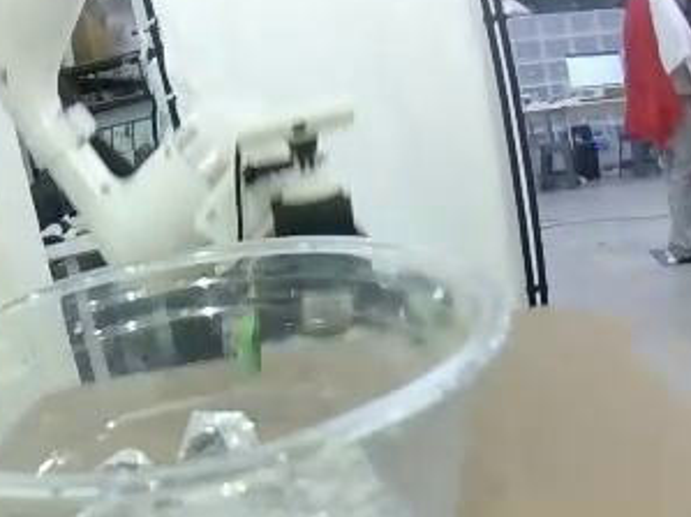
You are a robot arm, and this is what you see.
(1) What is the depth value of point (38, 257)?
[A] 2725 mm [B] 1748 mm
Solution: [B]
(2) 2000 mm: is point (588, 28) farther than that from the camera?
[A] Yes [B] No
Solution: [A]
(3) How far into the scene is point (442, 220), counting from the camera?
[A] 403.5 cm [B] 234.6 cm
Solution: [B]
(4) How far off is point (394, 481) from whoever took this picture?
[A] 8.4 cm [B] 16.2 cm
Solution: [A]
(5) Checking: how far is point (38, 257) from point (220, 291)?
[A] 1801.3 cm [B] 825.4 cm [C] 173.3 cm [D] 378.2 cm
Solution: [C]
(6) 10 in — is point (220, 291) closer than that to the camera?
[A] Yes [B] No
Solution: [A]
